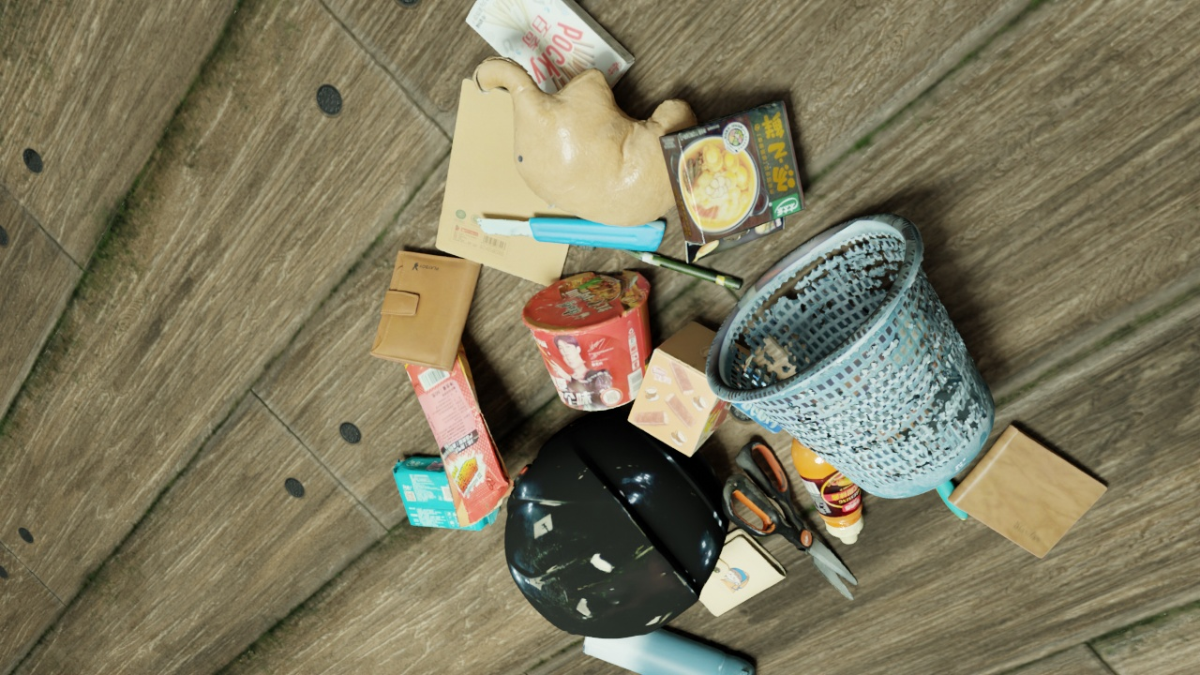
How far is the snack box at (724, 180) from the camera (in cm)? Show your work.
Edges: (721, 118), (749, 241)
Physical span parallel to the image plane ≈ 11.7 cm
Span in the image = sqrt((749 - 721)^2 + (241 - 118)^2) = 126 px
Focal length ≈ 860 px
Depth = focal length * physical span / span in the image = 860 * 11.7 / 126 = 79.9 cm
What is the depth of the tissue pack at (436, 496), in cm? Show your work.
Edges: (401, 500), (499, 507)
Physical span parallel to the image plane ≈ 13.0 cm
Span in the image = sqrt((499 - 401)^2 + (507 - 500)^2) = 98 px
Depth = focal length * physical span / span in the image = 860 * 13.0 / 98 = 114.1 cm
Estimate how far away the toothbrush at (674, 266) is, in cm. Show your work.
Edges: (620, 250), (742, 287)
Physical span parallel to the image plane ≈ 13.5 cm
Span in the image = sqrt((742 - 620)^2 + (287 - 250)^2) = 127 px
Depth = focal length * physical span / span in the image = 860 * 13.5 / 127 = 91.4 cm
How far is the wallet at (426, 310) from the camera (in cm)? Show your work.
Edges: (439, 255), (411, 365)
Physical span parallel to the image plane ≈ 13.0 cm
Span in the image = sqrt((439 - 411)^2 + (365 - 255)^2) = 114 px
Depth = focal length * physical span / span in the image = 860 * 13.0 / 114 = 98.1 cm
